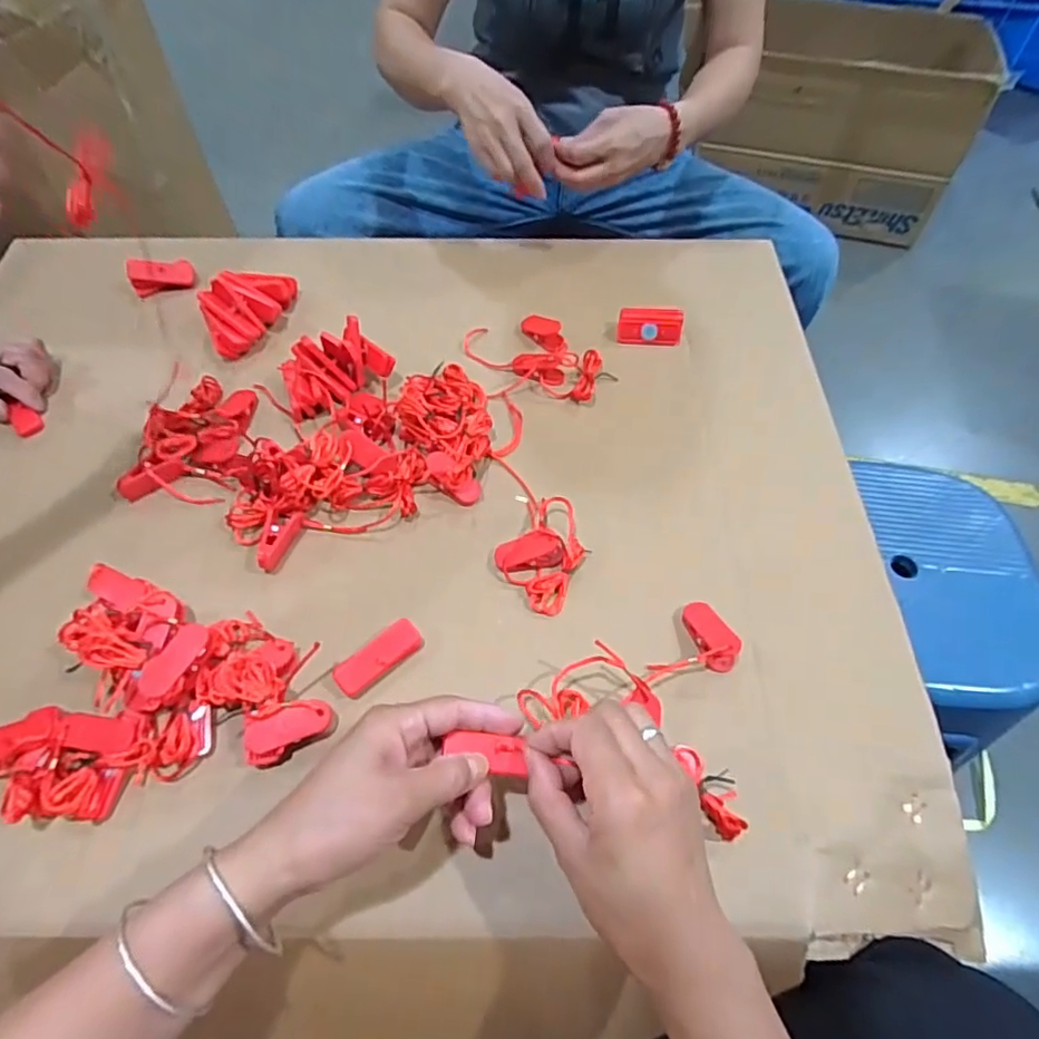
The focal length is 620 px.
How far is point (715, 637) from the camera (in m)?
0.410
